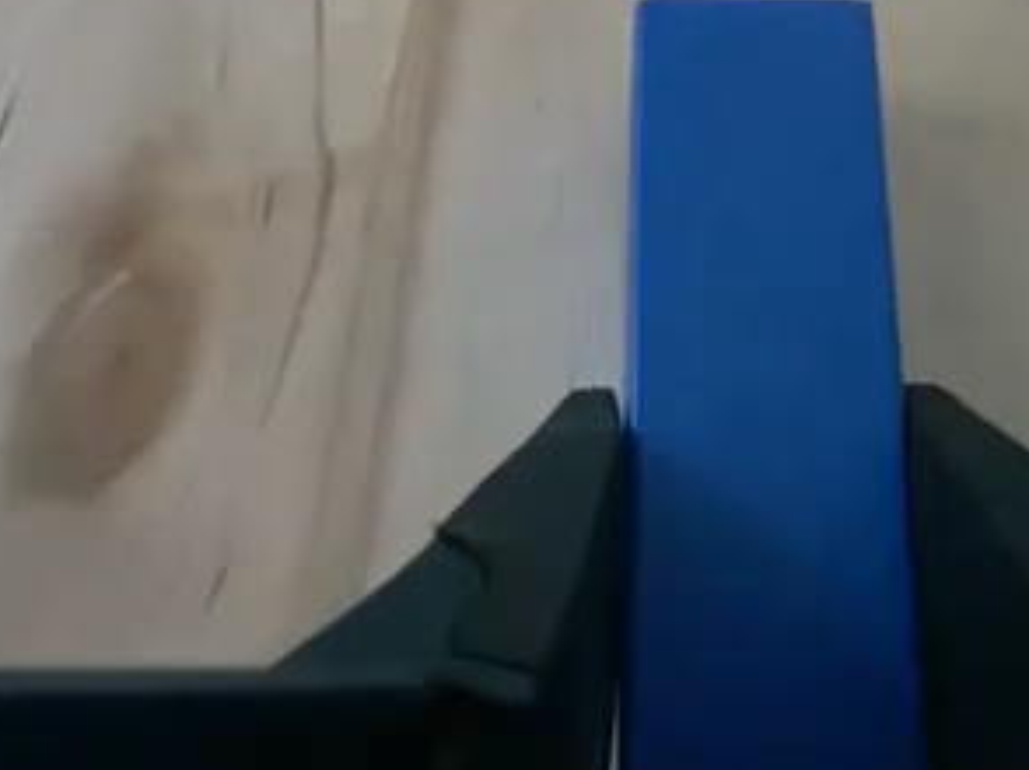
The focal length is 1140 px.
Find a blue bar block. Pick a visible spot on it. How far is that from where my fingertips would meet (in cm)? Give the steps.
Where the fingertips would meet: at (760, 454), depth ≈ 11.0 cm
Blue bar block: at (768, 649), depth ≈ 8.8 cm
Ahead = object depth − fingertip depth = 8.8 − 11.0 = -2.2 cm
Right of the fingertips ≈ -0.1 cm
Down from the fingertips ≈ 1.2 cm
Distance = √(ahead² + right² + down²) = √((-2.2)² + (-0.1)² + 1.2²) = 2.5 cm
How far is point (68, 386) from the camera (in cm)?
11.7
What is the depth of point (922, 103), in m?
0.132
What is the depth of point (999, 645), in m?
0.080
